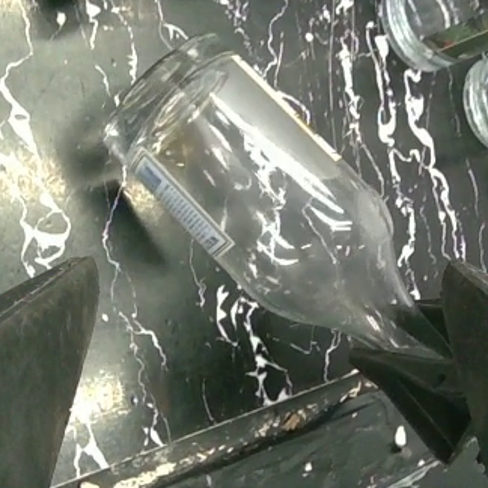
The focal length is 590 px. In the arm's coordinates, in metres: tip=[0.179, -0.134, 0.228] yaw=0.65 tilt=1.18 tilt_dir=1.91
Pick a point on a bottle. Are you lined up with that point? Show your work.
Bottle: at (463, 2)
Spot straight below the gripper: (40, 298)
Gap right in the image ≈ 0.268 m
Gap up in the image ≈ 0.228 m
Image right, in the arm's axes = (cos(yaw), sin(yaw)) = (cos(0.65), sin(0.65)) = (0.796, 0.605)
Image up, in the arm's axes = (-sin(yaw), cos(yaw)) = (-0.605, 0.796)
Move = gap right × image right + gap up × image up = 0.268 × (0.796, 0.605) + 0.228 × (-0.605, 0.796) = (0.075, 0.344) m
Goal = tip + move = (0.179, -0.134) + (0.075, 0.344) = (0.254, 0.210) m
Distance to move = √(0.075² + 0.344²) = 0.352 m
Lined up (within 0.02 m)? 0.352 ≥ 0.02, so no
